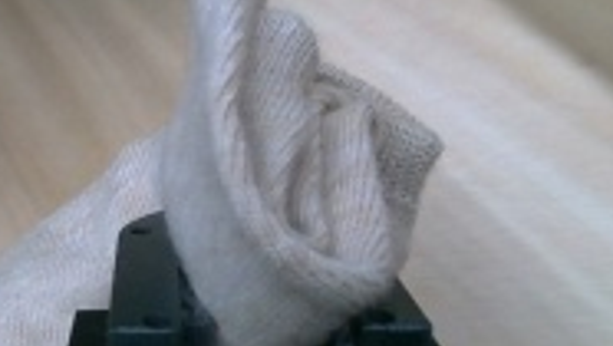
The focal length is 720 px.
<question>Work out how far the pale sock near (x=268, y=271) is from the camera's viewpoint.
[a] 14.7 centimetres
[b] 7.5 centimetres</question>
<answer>[b]</answer>
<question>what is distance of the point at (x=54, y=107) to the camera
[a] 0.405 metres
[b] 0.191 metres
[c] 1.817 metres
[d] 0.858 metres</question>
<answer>[b]</answer>
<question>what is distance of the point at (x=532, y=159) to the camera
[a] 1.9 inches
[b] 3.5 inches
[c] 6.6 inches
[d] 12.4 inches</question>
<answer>[c]</answer>
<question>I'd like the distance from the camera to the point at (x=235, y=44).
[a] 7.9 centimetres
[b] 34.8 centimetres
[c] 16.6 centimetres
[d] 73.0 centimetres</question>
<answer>[a]</answer>
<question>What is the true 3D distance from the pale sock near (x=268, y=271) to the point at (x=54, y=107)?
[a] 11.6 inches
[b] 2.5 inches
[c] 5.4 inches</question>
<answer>[c]</answer>
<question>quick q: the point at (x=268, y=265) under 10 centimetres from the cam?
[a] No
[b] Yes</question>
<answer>[b]</answer>
